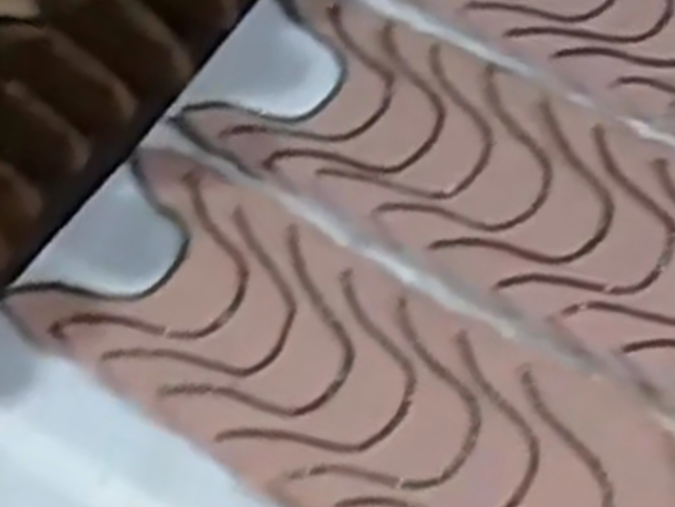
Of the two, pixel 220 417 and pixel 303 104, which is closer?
pixel 220 417

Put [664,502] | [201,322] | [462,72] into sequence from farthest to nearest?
[462,72]
[201,322]
[664,502]

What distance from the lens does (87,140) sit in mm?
884

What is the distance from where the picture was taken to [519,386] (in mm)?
774

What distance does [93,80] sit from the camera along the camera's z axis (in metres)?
0.884

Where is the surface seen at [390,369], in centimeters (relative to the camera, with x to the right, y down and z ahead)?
(3.2, 7.0, 78.9)

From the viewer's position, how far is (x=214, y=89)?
0.916 m

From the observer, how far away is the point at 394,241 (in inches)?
33.35

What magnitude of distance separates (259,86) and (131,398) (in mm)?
252

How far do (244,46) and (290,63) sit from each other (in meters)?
0.037

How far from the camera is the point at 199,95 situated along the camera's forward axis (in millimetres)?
913

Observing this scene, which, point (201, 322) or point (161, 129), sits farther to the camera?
point (161, 129)

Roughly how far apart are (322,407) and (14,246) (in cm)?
23.3

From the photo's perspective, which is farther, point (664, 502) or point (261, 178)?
point (261, 178)

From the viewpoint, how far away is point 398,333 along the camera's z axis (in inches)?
31.60

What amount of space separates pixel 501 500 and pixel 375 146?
266 millimetres

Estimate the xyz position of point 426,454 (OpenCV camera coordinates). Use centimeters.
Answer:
(5.2, 11.7, 75.8)

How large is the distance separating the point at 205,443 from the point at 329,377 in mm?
85

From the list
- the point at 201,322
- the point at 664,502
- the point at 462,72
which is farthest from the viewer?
the point at 462,72

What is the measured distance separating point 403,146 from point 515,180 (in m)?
0.081

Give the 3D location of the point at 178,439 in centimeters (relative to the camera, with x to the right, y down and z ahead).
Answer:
(-9.5, 11.1, 77.7)

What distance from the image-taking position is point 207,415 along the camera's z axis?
2.572ft

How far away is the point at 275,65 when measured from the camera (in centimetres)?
91.9
